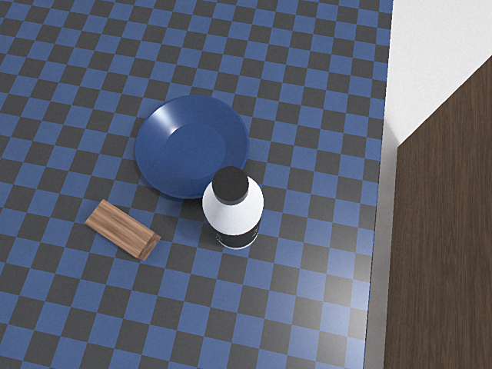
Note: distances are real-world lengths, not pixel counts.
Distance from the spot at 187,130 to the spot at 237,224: 8.8 inches
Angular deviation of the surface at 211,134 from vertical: 90°
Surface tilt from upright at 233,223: 25°
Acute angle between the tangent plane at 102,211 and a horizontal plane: 0°
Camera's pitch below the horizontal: 72°
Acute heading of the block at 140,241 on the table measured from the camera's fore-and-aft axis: 58°
